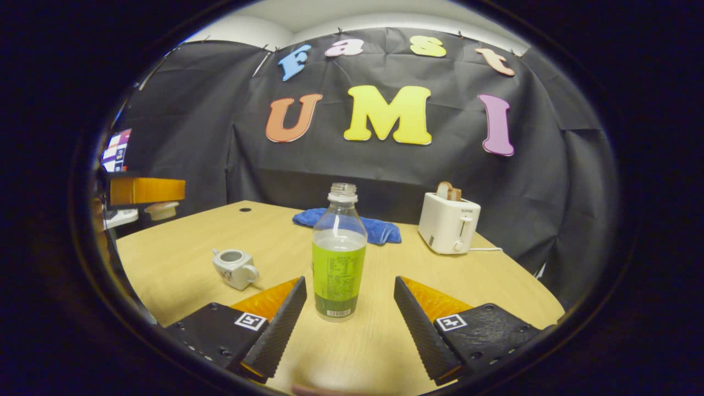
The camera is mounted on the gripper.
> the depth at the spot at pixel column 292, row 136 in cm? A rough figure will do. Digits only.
84
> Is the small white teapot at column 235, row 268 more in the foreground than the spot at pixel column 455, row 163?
Yep
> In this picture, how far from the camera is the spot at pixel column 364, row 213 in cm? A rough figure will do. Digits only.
76
